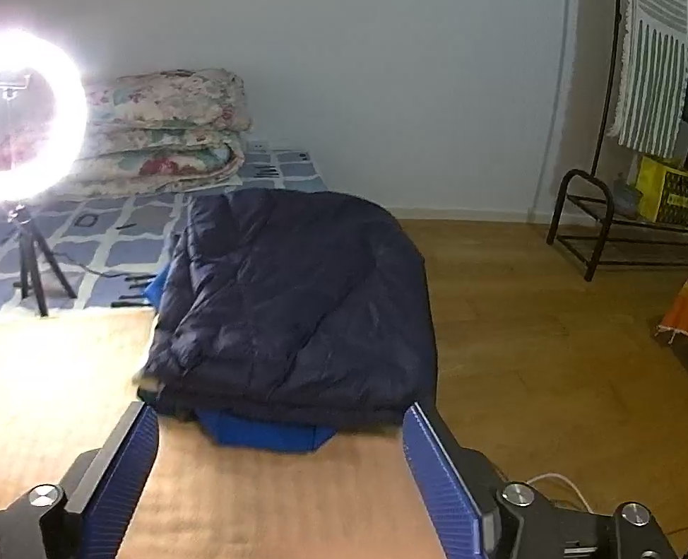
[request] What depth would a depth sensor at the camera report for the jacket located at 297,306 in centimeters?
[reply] ~41.0 centimeters
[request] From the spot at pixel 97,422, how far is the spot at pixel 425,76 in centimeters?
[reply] ~155.9 centimeters
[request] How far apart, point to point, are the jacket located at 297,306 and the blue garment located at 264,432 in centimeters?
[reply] ~12.4 centimeters
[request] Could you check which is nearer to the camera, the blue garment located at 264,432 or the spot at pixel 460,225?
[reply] The blue garment located at 264,432
